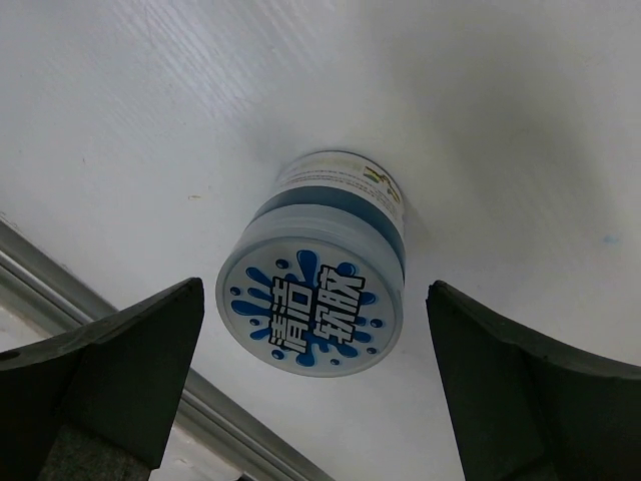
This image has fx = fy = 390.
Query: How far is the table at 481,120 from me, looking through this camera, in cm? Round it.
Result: 15 cm
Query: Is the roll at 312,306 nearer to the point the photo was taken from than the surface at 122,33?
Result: Yes
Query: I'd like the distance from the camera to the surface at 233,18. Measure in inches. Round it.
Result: 6 in
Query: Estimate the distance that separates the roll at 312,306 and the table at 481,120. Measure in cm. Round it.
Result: 10 cm
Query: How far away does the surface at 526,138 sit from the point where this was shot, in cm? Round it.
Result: 15 cm
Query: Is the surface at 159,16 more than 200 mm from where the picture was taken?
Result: No
